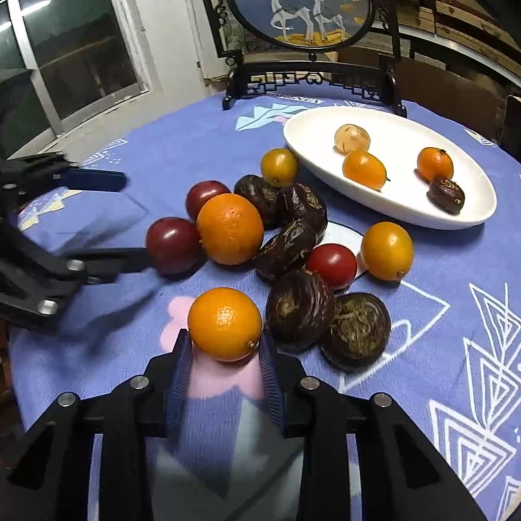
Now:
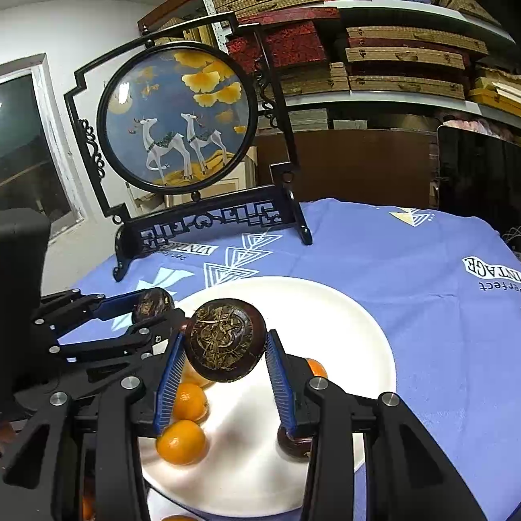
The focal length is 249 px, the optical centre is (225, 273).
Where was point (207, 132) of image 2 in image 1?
[331, 14]
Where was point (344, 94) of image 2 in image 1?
[429, 35]
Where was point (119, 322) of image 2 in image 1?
[243, 126]
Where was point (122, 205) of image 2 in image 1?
[239, 50]
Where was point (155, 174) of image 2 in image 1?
[277, 32]
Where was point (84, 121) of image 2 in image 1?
out of view
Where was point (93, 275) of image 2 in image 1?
[192, 108]
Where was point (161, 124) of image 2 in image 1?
out of view
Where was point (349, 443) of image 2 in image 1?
on the gripper
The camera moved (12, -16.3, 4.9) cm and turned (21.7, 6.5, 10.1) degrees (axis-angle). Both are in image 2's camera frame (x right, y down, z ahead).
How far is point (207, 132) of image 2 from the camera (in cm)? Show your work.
In image 1: (331, 14)
Lens distortion: too large to triangulate
Estimated depth ≈ 38.9 cm
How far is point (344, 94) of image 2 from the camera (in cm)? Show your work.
In image 1: (429, 35)
Lens distortion: too large to triangulate
Estimated depth ≈ 74.4 cm
